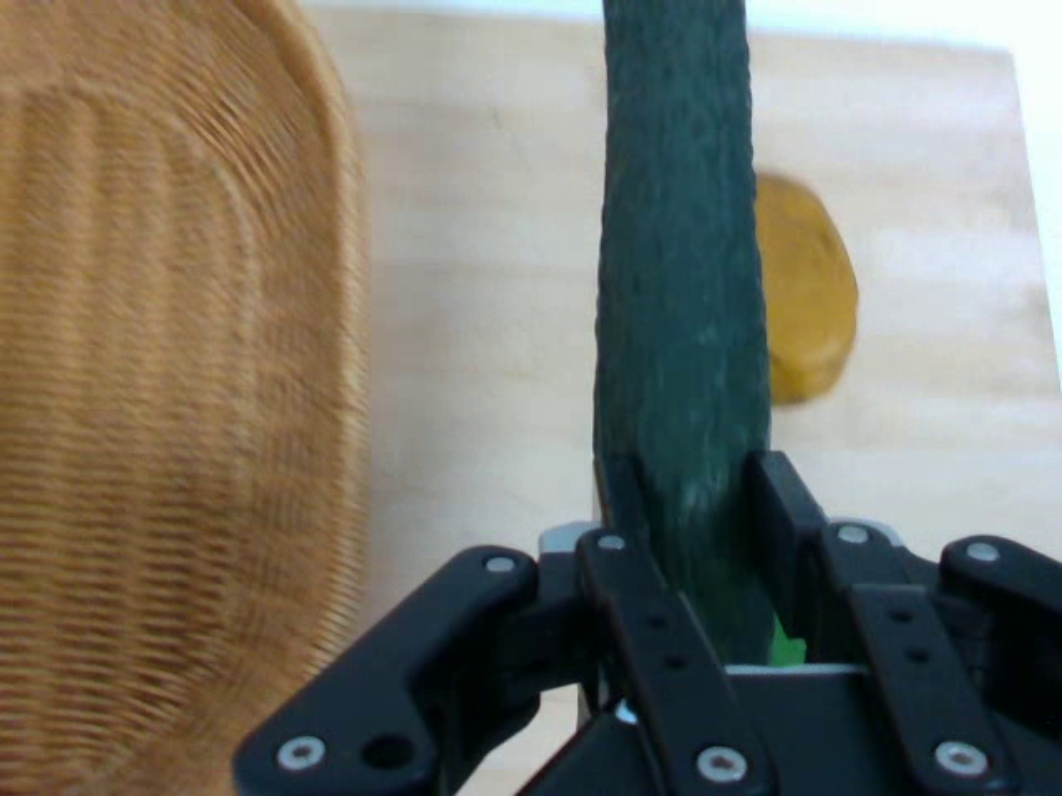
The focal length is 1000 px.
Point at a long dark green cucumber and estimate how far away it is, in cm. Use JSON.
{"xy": [686, 297], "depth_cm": 19.2}
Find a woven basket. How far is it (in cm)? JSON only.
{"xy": [150, 413], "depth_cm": 37.0}
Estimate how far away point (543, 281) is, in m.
0.40
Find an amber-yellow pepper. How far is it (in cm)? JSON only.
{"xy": [808, 291], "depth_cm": 35.5}
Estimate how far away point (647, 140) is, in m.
0.20
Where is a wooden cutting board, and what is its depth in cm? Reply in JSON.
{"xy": [482, 247], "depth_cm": 39.9}
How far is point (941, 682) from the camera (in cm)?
10.5
